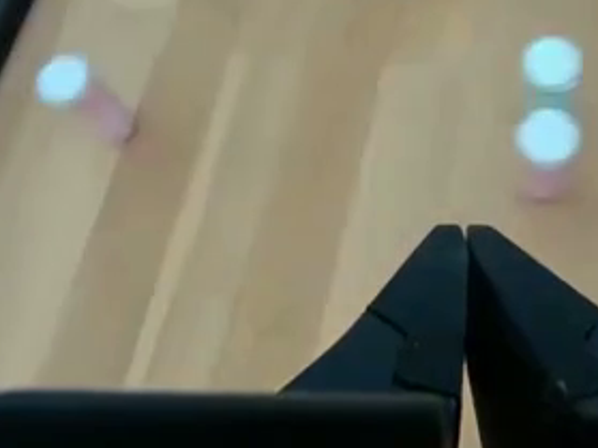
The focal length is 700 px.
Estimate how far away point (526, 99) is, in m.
0.385
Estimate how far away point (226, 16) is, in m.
0.431
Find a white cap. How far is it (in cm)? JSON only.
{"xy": [549, 131], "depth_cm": 31.1}
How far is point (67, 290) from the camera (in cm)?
37.2
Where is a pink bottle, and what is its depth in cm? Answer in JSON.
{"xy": [67, 86], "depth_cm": 34.9}
